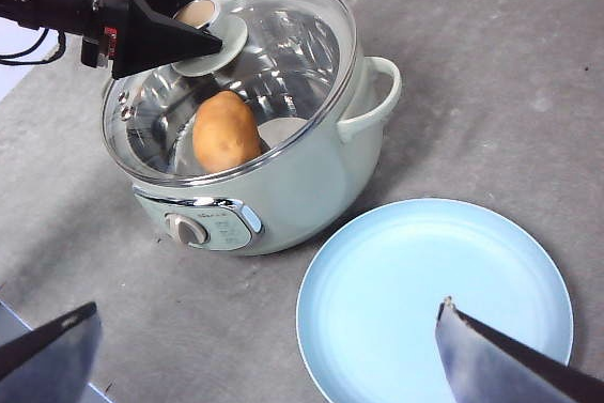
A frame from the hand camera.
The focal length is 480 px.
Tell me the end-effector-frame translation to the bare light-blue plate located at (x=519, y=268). 19.5 centimeters right, then 9.8 centimeters down, then 22.4 centimeters forward
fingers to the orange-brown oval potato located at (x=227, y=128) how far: 32.8 centimeters
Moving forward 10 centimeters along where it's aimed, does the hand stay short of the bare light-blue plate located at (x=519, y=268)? Yes
